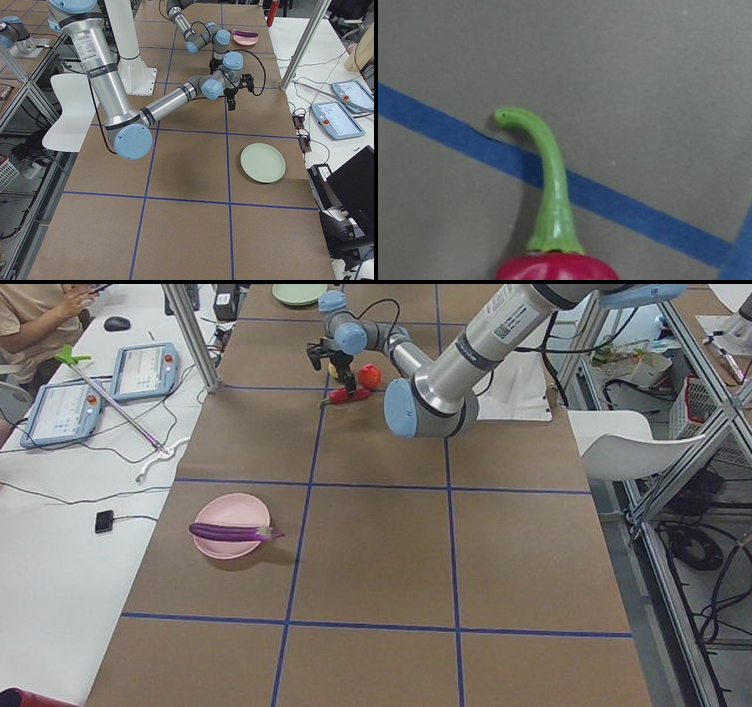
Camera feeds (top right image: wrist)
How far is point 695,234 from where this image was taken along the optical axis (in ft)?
0.58

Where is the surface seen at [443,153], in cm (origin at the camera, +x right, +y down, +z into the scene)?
(-4.2, 0.5, 17.6)

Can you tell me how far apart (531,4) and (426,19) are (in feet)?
0.12

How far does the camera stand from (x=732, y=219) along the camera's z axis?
17.9 cm

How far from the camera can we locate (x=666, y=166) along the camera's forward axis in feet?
0.58

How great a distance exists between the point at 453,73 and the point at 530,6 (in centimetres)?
3.4

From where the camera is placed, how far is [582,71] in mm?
178

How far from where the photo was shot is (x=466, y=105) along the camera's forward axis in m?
0.18

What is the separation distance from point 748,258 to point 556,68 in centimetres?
9.2

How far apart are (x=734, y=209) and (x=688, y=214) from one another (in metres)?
0.02

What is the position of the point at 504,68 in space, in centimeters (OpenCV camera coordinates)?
(-2.0, -2.4, 17.7)

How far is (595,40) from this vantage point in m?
0.18

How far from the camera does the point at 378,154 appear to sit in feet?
0.57

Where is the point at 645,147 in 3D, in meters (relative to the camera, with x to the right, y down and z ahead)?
(0.027, 0.003, 0.178)

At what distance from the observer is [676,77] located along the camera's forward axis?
179mm

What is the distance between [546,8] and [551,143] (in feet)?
0.15

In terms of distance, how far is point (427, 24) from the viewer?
17.6 cm
